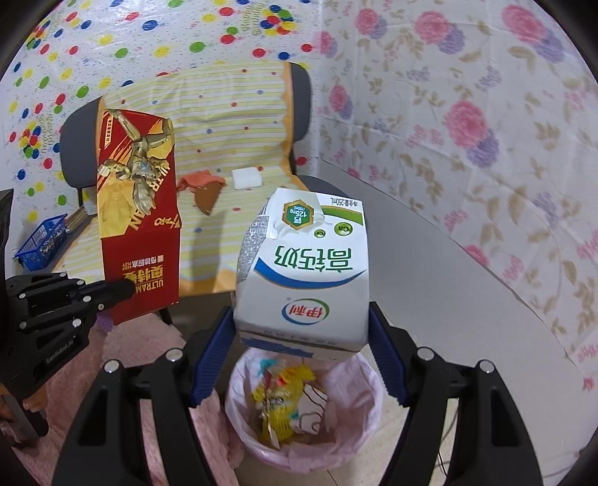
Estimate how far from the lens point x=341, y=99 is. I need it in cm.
67.8cm or so.

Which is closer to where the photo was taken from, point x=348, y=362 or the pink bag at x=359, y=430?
Pretty sure it's the pink bag at x=359, y=430.

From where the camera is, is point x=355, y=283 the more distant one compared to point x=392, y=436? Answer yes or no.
no

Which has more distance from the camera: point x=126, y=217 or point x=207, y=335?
That would be point x=126, y=217.

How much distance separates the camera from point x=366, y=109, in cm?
59.8cm or so.

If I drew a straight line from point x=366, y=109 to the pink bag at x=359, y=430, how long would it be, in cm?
About 81.2cm.

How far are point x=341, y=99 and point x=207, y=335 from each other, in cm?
They're about 84.8cm apart.

